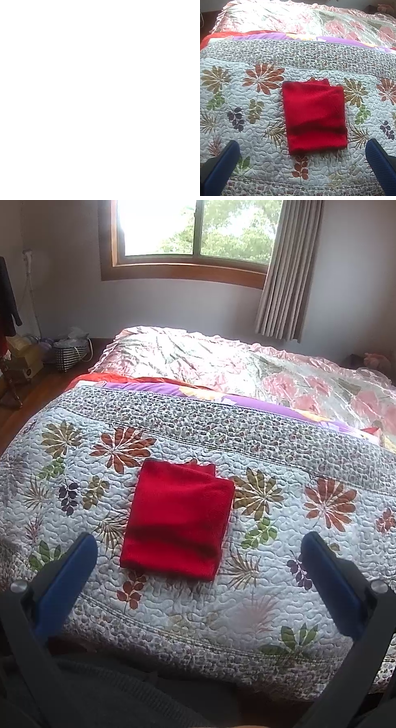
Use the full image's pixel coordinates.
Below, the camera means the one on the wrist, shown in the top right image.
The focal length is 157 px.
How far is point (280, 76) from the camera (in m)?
0.656
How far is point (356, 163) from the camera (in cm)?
50.8
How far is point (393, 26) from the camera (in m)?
1.309
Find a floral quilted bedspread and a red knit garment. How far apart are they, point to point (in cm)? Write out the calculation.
Floral quilted bedspread: pixel (241, 116), depth ~ 53.7 cm
Red knit garment: pixel (314, 117), depth ~ 54.6 cm
Offset across the image ~ 26.5 cm
Depth offset = 54.6 - 53.7 = 0.9 cm
Straight-line distance = sqrt(offset across the image**2 + depth offset**2) = sqrt(26.5**2 + 0.9**2) = 26.5 cm
